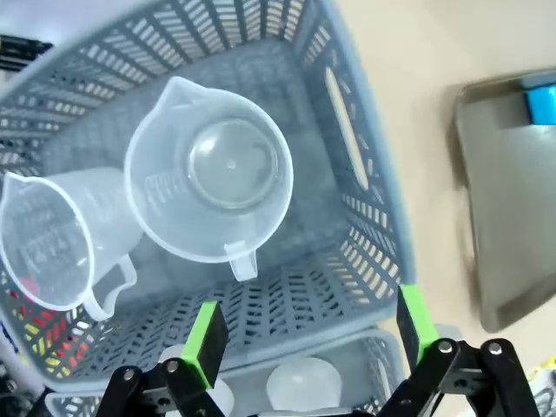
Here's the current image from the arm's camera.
Pixel (71, 321) appears at a camera distance of 10 inches.
Between pixel (115, 225) and pixel (272, 77), the one lying at greater depth is pixel (272, 77).
As far as I can tell, the basket near (365, 173) is 8 inches from the camera.
In this image, pixel (409, 89) is behind pixel (391, 337) by roughly 4 inches.
